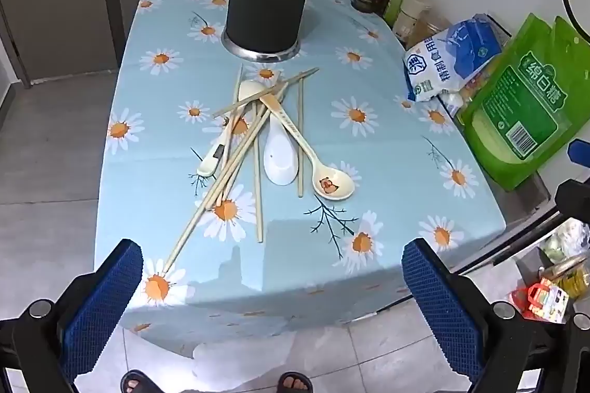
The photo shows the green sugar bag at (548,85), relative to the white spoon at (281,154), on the right.
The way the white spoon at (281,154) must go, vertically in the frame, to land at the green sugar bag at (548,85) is up.
